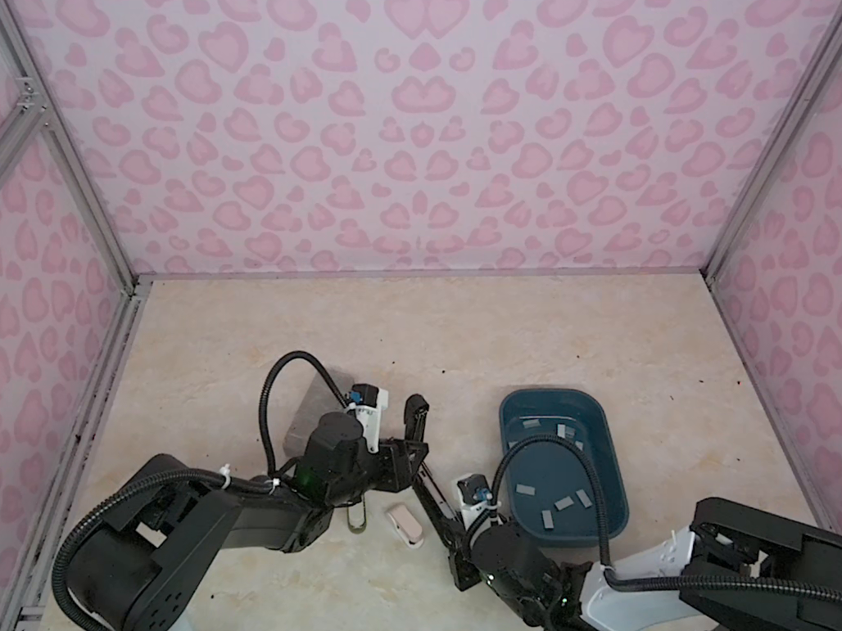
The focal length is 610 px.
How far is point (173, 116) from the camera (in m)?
1.003
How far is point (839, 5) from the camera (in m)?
0.876
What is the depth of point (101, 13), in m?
0.887
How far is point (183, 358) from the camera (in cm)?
111.1
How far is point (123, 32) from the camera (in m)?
0.901
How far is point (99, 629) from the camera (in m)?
0.491
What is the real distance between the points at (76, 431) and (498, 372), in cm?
74.3
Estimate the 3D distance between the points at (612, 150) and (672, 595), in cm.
77.1
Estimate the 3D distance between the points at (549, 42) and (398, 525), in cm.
75.3
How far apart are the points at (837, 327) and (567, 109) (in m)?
0.544
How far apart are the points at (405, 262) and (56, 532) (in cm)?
76.4
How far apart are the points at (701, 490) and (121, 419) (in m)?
0.941
